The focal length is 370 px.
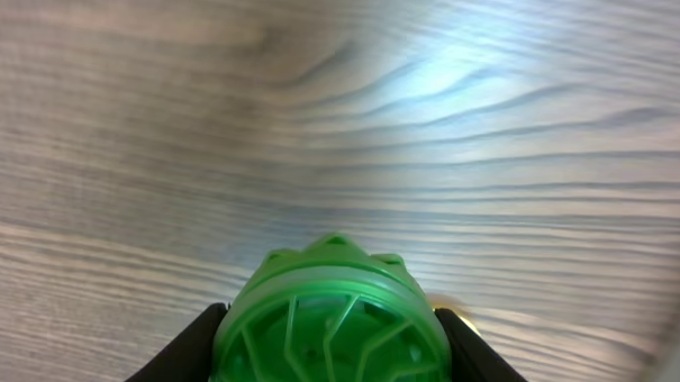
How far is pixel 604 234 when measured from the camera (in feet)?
0.607

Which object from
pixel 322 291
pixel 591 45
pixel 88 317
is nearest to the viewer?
pixel 322 291

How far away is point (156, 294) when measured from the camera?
8.00 inches

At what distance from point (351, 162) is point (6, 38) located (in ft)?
0.546

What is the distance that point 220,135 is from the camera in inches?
6.86

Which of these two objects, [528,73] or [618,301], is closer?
[528,73]

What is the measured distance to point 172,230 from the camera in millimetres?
190

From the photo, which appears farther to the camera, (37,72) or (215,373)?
(37,72)

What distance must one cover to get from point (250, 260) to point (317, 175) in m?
0.060

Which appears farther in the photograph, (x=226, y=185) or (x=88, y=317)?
(x=88, y=317)

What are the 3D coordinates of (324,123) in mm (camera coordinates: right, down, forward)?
(-7, -32, 171)

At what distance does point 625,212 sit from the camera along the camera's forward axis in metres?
0.181

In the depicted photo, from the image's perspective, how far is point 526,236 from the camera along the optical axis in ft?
0.612

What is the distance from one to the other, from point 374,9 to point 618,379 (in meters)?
0.247

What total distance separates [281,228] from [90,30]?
0.411 feet

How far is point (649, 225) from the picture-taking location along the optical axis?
0.183 m

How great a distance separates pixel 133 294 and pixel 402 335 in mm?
186

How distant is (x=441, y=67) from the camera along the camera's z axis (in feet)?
0.532

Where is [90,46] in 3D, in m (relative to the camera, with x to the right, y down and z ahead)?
(-0.113, -0.065, 0.163)

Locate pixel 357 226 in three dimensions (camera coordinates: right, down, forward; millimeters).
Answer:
(9, 18, 187)

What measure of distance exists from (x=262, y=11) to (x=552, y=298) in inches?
8.10

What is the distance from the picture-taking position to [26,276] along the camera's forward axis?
0.202 m

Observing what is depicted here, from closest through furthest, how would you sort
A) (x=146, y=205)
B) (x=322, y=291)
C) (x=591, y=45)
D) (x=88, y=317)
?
1. (x=322, y=291)
2. (x=591, y=45)
3. (x=146, y=205)
4. (x=88, y=317)
